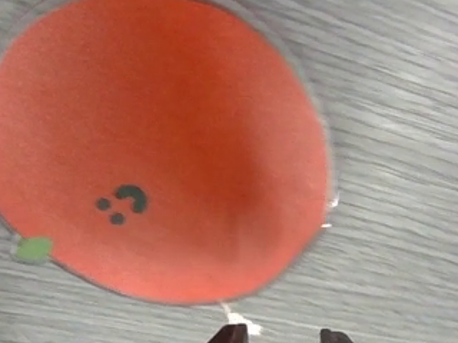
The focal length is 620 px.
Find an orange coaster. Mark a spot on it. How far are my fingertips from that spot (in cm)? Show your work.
Where the fingertips would meet: at (278, 339), depth ≈ 14.9 cm
Orange coaster: at (150, 150), depth ≈ 14.7 cm
Ahead = object depth - fingertip depth = 14.7 - 14.9 = -0.2 cm
Right of the fingertips ≈ -3.0 cm
Down from the fingertips ≈ -4.5 cm
Straight-line distance = √(ahead² + right² + down²) = √((-0.2)² + (-3.0)² + (-4.5)²) = 5.4 cm
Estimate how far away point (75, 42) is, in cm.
13.0
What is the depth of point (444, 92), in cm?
15.3
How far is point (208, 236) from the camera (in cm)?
16.3
